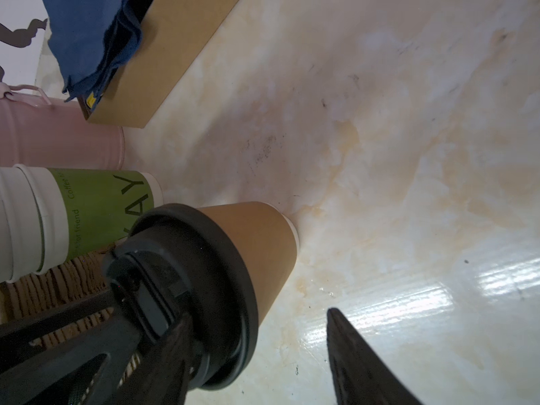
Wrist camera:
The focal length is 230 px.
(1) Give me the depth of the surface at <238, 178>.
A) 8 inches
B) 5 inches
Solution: A) 8 inches
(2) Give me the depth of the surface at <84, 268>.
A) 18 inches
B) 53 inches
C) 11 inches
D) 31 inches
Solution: C) 11 inches
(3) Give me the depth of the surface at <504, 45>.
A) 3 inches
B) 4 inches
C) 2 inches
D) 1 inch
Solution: B) 4 inches
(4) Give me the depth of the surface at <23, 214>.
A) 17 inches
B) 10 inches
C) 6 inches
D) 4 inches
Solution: C) 6 inches
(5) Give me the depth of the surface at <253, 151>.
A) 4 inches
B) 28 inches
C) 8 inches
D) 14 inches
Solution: C) 8 inches
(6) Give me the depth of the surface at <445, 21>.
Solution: 5 inches
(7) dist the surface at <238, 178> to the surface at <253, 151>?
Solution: 1 inch
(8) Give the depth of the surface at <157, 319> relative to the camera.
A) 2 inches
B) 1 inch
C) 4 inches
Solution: C) 4 inches
